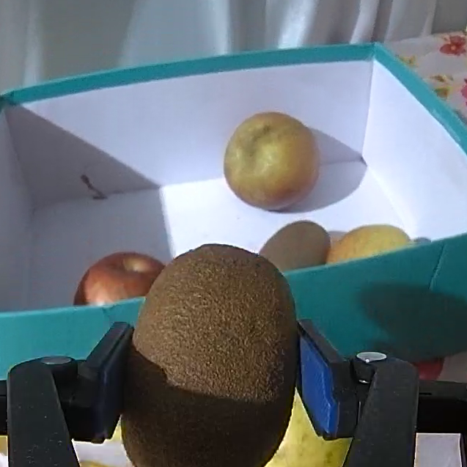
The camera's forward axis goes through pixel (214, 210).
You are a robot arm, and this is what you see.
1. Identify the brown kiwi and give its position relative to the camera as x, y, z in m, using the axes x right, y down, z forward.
(0.001, 0.032, 0.116)
